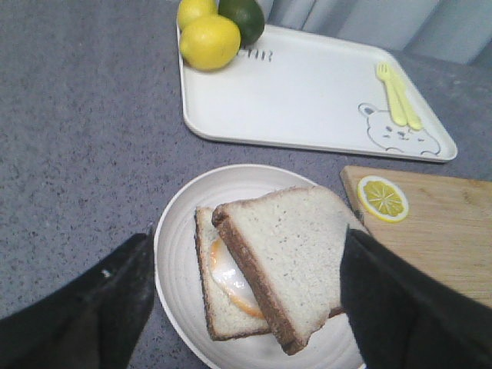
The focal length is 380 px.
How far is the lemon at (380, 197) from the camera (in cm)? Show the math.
True span ≈ 6.0 cm
Opposite edges: (358, 184), (408, 213)
Apparent span = √((408 − 358)² + (213 − 184)²) = 58 px
Depth = focal length × true span / apparent span = 380 × 6.0 / 58 = 39.3 cm
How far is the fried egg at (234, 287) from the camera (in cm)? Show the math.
True span ≈ 5.9 cm
Opposite edges: (210, 247), (251, 315)
Apparent span = √((251 − 210)² + (315 − 247)²) = 79 px
Depth = focal length × true span / apparent span = 380 × 5.9 / 79 = 28.4 cm
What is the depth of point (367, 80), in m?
0.596
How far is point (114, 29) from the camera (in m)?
0.490
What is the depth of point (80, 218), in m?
0.309
